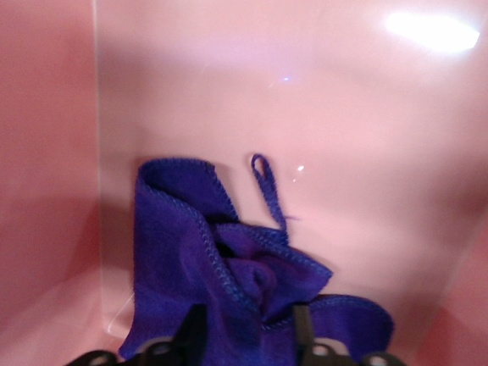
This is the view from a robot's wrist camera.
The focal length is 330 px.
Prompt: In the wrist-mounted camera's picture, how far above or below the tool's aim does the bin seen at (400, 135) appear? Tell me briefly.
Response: A correction of 9.4 centimetres up.

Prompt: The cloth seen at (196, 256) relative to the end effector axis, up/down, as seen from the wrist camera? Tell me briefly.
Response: The cloth is 3.1 centimetres up.

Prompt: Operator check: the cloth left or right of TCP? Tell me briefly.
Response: Left for the cloth.

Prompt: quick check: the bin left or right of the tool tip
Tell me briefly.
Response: Pretty sure it's right.

